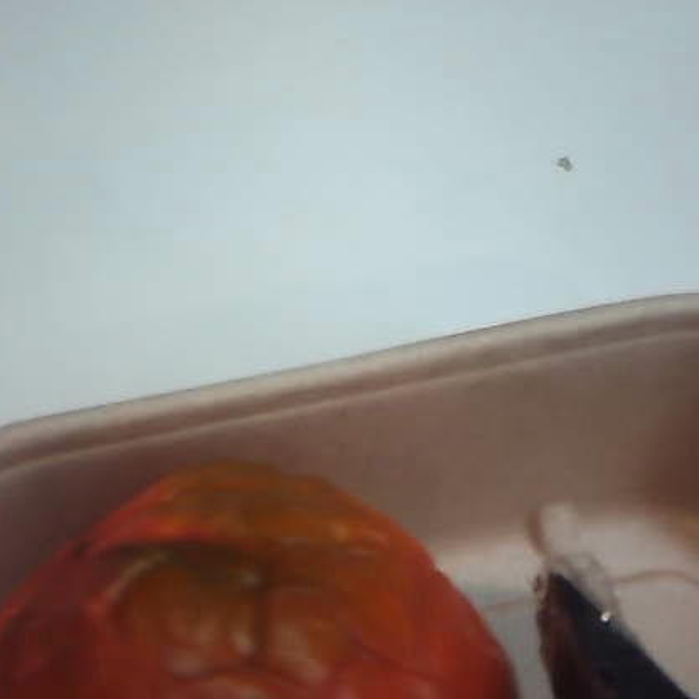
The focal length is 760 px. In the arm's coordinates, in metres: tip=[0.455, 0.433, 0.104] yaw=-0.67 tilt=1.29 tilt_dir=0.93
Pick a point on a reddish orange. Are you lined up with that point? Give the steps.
Reddish orange: pixel (233, 600)
Where the gripper would land if lowered straight down: (246, 590)
Gap right in the image ~ 0.002 m
Gap up in the image ~ -0.007 m
Image right, in the arm's axes = (cos(yaw), sin(yaw)) = (cos(-0.67), sin(-0.67)) = (0.784, -0.621)
Image up, in the arm's axes = (-sin(yaw), cos(yaw)) = (0.621, 0.784)
Move = gap right * image right + gap up * image up = 0.002 * (0.784, -0.621) + (-0.007) * (0.621, 0.784) = (-0.003, -0.007) m
Target = tip + move = (0.455, 0.433) + (-0.003, -0.007) = (0.452, 0.426) m
Length of the move = sqrt((-0.003)**2 + (-0.007)**2) = 0.008 m
Lined up (within 0.02 m)? 0.008 < 0.02, so yes
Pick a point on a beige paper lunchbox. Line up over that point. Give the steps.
Beige paper lunchbox: pixel (443, 379)
Where the gripper would land if lowered straight down: (246, 590)
Gap right in the image ~ 0.029 m
Gap up in the image ~ 0.046 m
Image right, in the arm's axes = (cos(yaw), sin(yaw)) = (cos(-0.67), sin(-0.67)) = (0.784, -0.621)
Image up, in the arm's axes = (-sin(yaw), cos(yaw)) = (0.621, 0.784)
Move = gap right * image right + gap up * image up = 0.029 * (0.784, -0.621) + 0.046 * (0.621, 0.784) = (0.051, 0.018) m
Target = tip + move = (0.455, 0.433) + (0.051, 0.018) = (0.506, 0.451) m
Length of the move = sqrt(0.051**2 + 0.018**2) = 0.054 m
Lined up before moving (within 0.02 m)? 0.054 >= 0.02, so no
